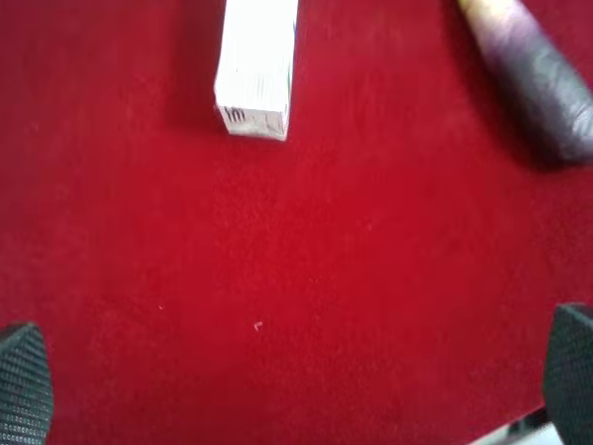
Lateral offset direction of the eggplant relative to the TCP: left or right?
Right.
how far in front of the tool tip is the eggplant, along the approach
11.0 inches.
